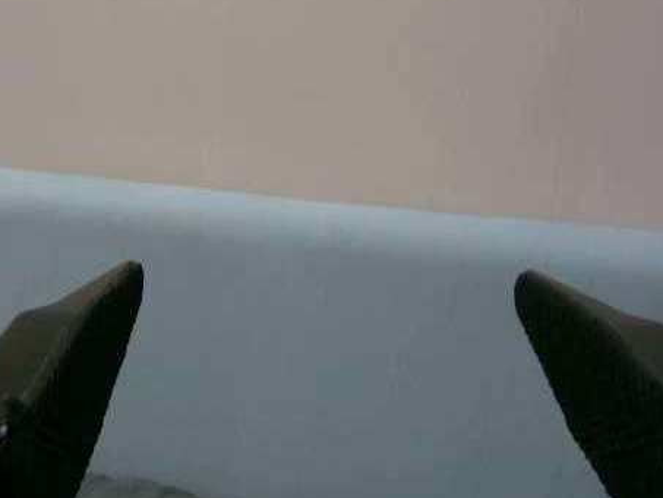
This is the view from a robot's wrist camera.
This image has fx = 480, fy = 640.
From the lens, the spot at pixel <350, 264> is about 662 millimetres away.
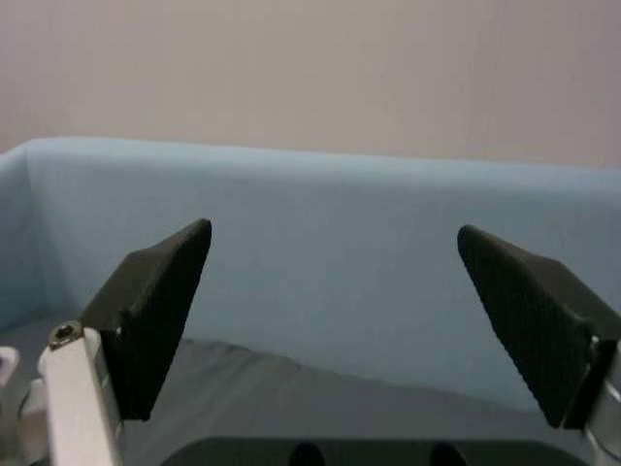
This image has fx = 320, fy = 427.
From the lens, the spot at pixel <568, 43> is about 580 millimetres away.
